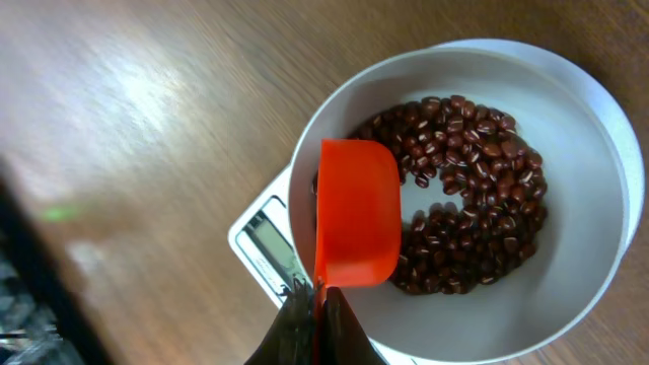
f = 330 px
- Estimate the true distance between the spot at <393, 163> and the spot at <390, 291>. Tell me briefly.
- The distance is about 73 mm.
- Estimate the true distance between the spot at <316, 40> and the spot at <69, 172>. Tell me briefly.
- The distance is about 279 mm.
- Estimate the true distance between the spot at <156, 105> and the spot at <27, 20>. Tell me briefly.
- The distance is about 180 mm.
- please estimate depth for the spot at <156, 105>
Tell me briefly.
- I'd say 273 mm.
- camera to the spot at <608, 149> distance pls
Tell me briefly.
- Its depth is about 106 mm.
